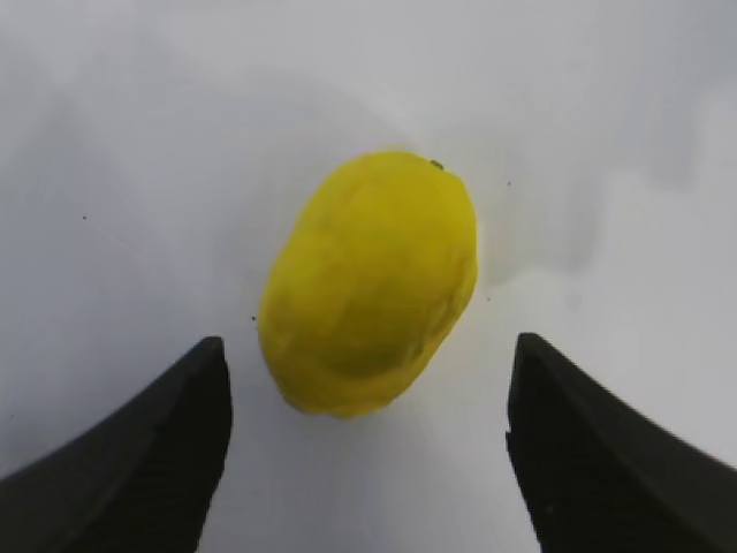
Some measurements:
Checking: how far is the point at (279, 423) from my camera right now?
Answer:
177 millimeters from the camera.
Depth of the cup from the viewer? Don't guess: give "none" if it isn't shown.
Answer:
none
In this photo, does the lemon lie less than 80 millimeters from the point the shot was taken from? Don't guess: give "none" if it isn't shown.
Answer:
no
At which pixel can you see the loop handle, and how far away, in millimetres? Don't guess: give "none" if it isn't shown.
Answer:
none
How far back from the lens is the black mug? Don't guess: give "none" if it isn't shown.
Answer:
none
